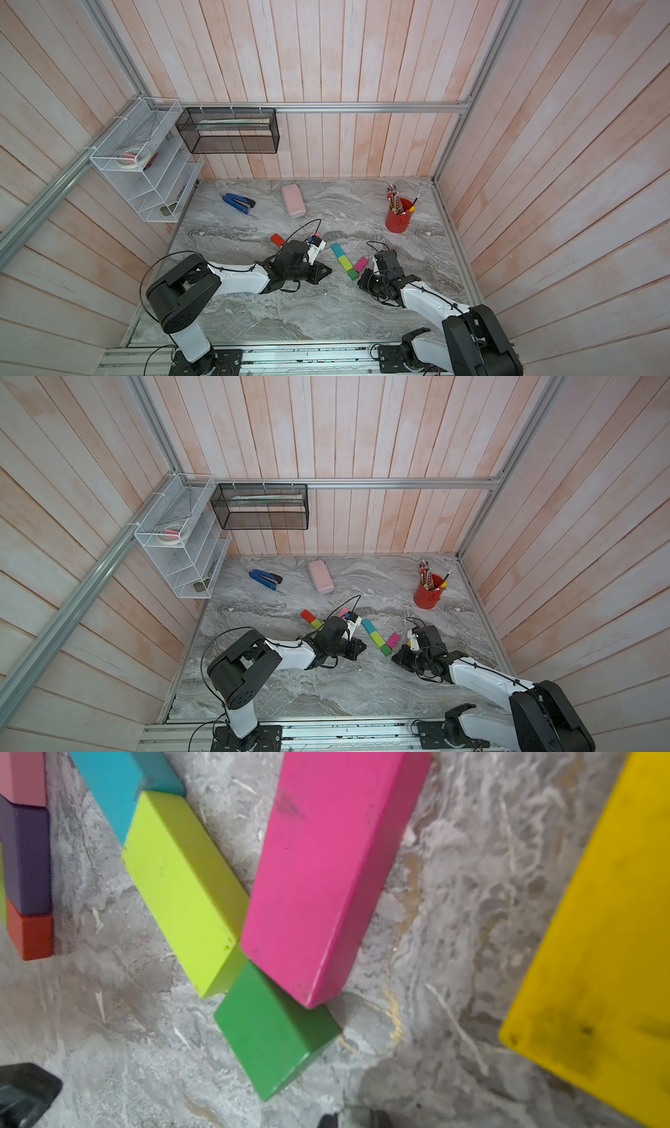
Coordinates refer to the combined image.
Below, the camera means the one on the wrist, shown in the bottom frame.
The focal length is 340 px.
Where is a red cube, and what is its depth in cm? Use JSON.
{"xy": [30, 936], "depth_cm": 21.4}
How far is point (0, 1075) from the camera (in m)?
0.109
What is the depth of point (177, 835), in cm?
10.7
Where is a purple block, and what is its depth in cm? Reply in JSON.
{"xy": [24, 857], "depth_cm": 19.4}
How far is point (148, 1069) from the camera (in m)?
0.177
